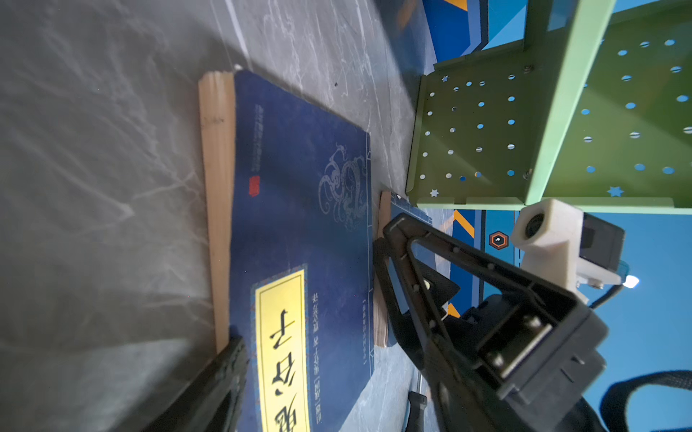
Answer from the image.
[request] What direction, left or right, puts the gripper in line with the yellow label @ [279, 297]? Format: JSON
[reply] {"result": "left"}
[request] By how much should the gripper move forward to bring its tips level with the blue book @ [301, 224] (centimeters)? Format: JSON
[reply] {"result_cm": 5}
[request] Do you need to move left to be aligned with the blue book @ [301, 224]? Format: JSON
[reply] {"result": true}
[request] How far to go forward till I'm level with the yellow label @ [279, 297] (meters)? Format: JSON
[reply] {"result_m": 0.02}
